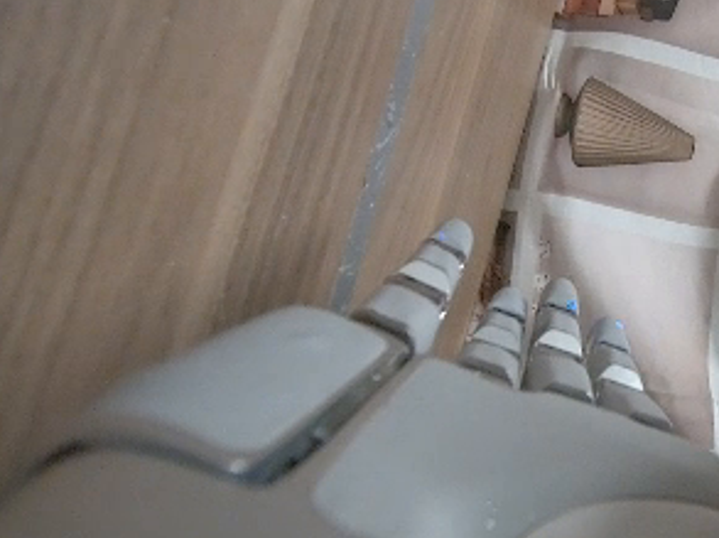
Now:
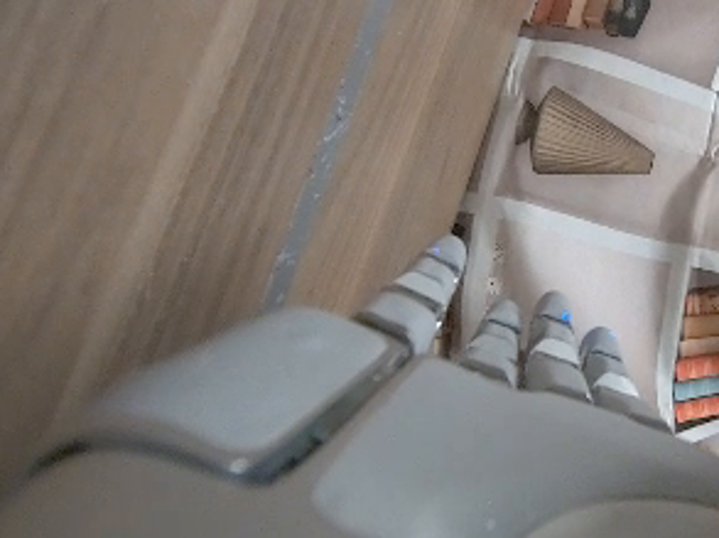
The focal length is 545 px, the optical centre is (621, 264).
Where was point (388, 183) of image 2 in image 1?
[437, 186]
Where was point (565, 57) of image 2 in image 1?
[600, 46]
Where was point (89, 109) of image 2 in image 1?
[158, 134]
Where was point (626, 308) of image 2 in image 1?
[674, 297]
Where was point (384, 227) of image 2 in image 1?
[434, 231]
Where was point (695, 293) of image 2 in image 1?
out of view
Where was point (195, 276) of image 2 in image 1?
[263, 294]
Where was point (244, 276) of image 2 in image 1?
[308, 290]
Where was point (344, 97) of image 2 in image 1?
[393, 103]
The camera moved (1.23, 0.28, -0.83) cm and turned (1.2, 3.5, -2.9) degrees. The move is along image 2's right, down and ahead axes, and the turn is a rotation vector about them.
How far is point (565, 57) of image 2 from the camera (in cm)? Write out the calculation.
In image 1: (600, 46)
Lens distortion: small, but non-square pixels can throw off triangulation
Estimated depth ≈ 52.4 cm
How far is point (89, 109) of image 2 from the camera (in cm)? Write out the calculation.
In image 1: (158, 134)
Lens distortion: small, but non-square pixels can throw off triangulation
Estimated depth ≈ 12.8 cm
